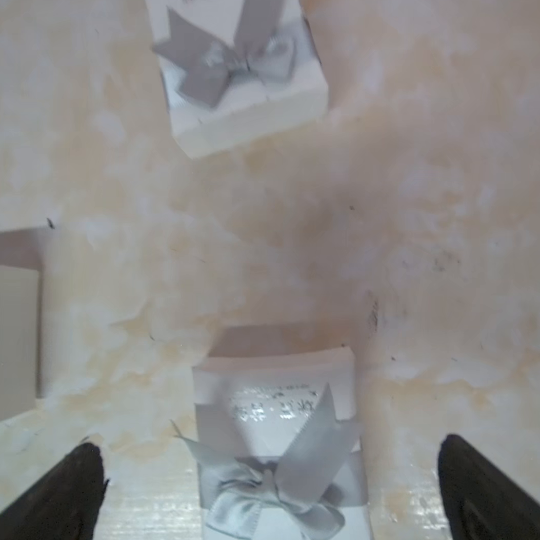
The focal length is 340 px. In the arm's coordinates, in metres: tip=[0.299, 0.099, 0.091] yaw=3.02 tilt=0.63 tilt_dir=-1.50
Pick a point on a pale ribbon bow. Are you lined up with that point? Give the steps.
Pale ribbon bow: at (315, 456)
Going straight down, the gripper lands at: (291, 406)
Error right in the picture ≈ 0.010 m
Error up in the picture ≈ -0.018 m
Picture right, in the arm's axes = (cos(yaw), sin(yaw)) = (cos(3.02), sin(3.02)) = (-0.993, 0.121)
Picture up, in the arm's axes = (-sin(yaw), cos(yaw)) = (-0.121, -0.993)
Move = error right × picture right + error up × picture up = 0.010 × (-0.993, 0.121) + (-0.018) × (-0.121, -0.993) = (-0.008, 0.019) m
Goal = tip + move = (0.299, 0.099) + (-0.008, 0.019) = (0.291, 0.118) m
Distance to move = √((-0.008)² + 0.019²) = 0.021 m
Lined up (within 0.02 m)? 0.021 ≥ 0.02, so no
